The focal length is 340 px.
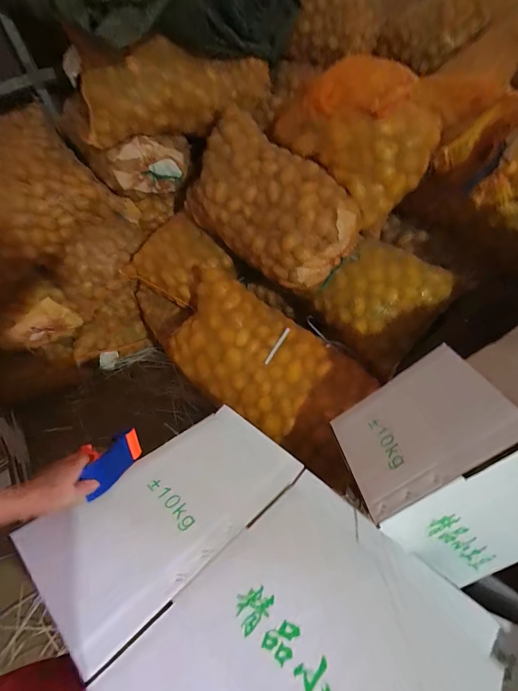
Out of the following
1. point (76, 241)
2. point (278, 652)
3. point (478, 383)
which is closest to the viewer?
point (278, 652)

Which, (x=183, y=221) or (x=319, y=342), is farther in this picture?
(x=183, y=221)

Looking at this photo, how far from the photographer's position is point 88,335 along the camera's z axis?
4.773 feet

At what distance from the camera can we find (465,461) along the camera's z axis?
534mm

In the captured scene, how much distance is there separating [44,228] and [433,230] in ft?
4.228

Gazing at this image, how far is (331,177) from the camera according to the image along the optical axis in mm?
940

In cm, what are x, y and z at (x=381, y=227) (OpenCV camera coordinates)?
(39.2, -37.8, 109.7)

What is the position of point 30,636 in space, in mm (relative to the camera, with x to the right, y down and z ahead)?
(-700, 892, 1051)

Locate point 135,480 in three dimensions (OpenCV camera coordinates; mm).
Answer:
(-229, 249, 634)

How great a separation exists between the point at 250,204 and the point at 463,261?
2.093ft

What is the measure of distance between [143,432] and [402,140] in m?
1.464

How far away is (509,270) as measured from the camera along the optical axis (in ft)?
3.000

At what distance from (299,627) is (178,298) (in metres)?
0.965

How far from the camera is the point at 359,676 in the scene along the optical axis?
451 mm

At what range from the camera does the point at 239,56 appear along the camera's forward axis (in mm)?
1159

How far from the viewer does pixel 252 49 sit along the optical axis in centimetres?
117.5

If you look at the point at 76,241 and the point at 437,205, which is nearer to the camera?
the point at 437,205

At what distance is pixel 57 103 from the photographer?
132.3cm

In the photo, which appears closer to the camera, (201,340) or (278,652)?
(278,652)

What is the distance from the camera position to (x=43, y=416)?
145.8 centimetres

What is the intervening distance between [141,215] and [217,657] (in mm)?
1330

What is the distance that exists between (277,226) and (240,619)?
31.80 inches

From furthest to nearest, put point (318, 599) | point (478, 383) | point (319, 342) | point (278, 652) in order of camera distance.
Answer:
point (319, 342) > point (478, 383) > point (318, 599) > point (278, 652)
